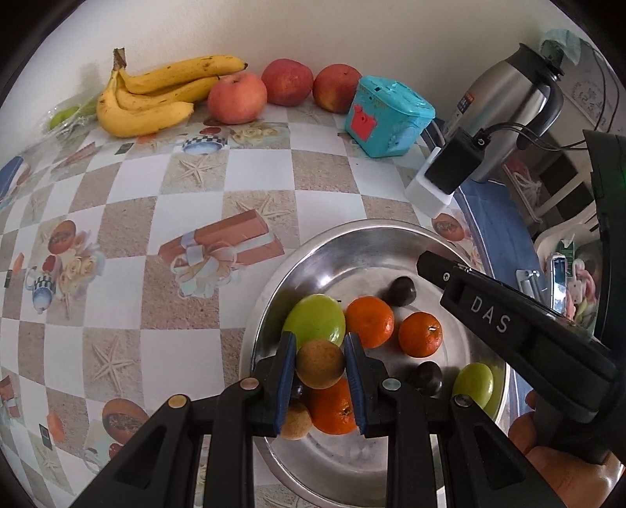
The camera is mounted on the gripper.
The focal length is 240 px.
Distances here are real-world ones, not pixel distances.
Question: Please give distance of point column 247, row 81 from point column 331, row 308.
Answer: 0.258m

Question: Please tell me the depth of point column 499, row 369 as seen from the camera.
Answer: 0.166m

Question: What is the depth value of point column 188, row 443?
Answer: 0.052m

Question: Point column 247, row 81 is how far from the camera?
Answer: 0.195m

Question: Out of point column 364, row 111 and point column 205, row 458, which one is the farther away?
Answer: point column 364, row 111

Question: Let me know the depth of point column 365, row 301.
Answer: 0.162m

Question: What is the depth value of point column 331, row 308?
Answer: 0.148m

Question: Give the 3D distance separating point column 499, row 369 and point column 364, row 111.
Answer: 0.308m

